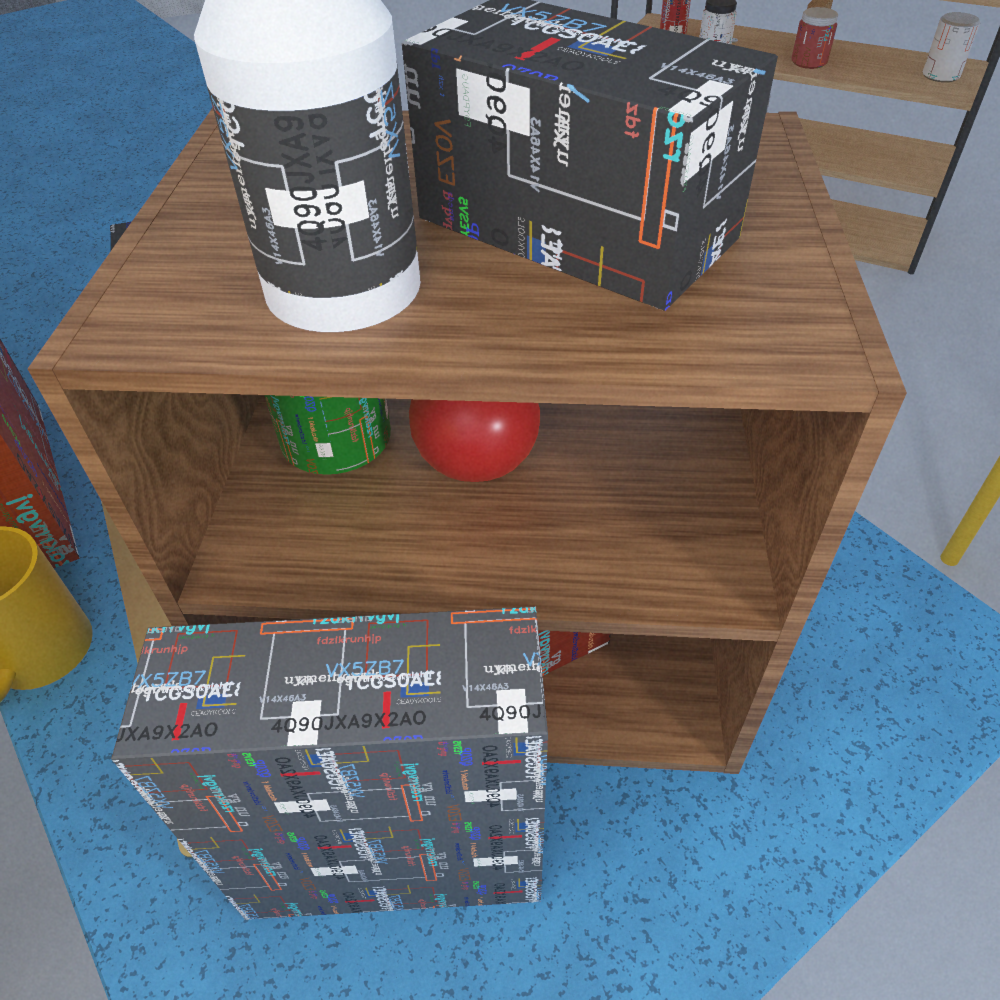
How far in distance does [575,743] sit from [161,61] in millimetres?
1278

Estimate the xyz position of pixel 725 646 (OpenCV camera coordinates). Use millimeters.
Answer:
(138, 90, 510)

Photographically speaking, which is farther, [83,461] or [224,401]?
[224,401]

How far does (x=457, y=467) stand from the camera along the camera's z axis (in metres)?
0.426

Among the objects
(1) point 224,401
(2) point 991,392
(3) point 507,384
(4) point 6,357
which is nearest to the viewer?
(3) point 507,384

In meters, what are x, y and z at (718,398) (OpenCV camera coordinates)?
(0.076, -0.035, 0.289)

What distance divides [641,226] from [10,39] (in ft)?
5.011

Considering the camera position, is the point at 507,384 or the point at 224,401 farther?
the point at 224,401

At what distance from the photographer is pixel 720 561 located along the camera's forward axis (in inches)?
16.44

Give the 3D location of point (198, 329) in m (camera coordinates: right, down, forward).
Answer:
(-0.114, -0.064, 0.315)

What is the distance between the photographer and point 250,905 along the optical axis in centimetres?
43.6

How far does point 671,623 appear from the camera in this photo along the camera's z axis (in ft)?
1.291

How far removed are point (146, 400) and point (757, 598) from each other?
297 millimetres

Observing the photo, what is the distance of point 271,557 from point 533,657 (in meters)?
0.164

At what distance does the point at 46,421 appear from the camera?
0.735 m

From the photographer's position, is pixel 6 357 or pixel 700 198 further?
pixel 6 357

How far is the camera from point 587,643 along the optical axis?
540 millimetres

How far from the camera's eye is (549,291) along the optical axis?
1.071ft

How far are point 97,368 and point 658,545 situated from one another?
26.8 cm

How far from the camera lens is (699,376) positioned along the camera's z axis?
0.950 feet

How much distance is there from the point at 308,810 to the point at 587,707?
221mm

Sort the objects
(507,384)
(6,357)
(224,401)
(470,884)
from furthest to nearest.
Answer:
1. (6,357)
2. (224,401)
3. (470,884)
4. (507,384)

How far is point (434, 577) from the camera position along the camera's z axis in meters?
0.415
